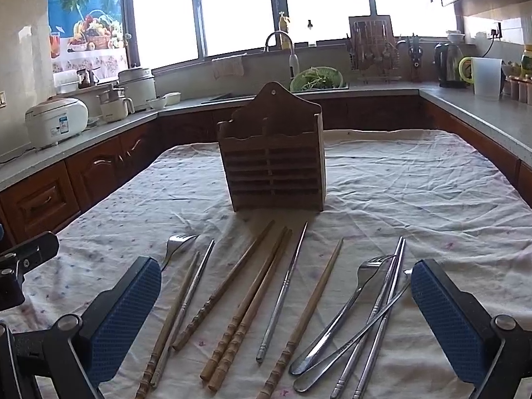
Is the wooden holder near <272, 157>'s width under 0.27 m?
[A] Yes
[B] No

[A] Yes

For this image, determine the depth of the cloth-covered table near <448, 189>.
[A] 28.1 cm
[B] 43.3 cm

[B] 43.3 cm

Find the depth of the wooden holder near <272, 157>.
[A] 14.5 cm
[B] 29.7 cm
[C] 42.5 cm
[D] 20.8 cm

[C] 42.5 cm

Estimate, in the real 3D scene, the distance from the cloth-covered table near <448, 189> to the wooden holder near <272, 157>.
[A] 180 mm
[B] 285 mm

[B] 285 mm

